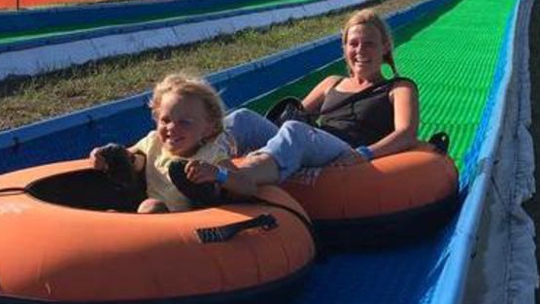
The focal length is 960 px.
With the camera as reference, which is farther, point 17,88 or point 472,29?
point 472,29

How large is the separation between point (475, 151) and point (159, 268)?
2620mm

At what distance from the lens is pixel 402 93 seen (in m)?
4.16

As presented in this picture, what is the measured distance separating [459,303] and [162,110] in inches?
46.5

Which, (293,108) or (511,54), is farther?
(511,54)

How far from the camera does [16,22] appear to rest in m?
10.7

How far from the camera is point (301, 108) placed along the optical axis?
4343mm

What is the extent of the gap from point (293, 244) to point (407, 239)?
0.89 metres

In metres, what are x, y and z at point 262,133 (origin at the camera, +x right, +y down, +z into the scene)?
(-0.03, -0.07, 3.83)

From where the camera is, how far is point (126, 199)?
3.63 m

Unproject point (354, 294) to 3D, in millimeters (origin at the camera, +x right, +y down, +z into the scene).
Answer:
(305, 516, 3475)

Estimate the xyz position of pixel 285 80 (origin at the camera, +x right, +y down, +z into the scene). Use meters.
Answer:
(0.12, -0.59, 7.81)

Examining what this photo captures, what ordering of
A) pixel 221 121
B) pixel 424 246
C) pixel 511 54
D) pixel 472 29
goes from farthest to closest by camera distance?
pixel 472 29 → pixel 511 54 → pixel 424 246 → pixel 221 121

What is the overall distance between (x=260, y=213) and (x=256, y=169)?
32cm

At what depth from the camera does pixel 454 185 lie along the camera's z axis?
406 centimetres

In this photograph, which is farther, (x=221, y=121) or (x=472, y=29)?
(x=472, y=29)

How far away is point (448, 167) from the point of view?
4052 mm

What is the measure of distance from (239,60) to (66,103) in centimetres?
250

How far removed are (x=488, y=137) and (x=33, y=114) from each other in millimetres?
3311

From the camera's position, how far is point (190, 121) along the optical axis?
3251 mm

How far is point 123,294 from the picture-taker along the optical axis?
2.80 meters

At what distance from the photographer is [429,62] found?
8.89 metres

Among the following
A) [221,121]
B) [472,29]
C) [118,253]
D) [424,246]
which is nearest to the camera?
[118,253]
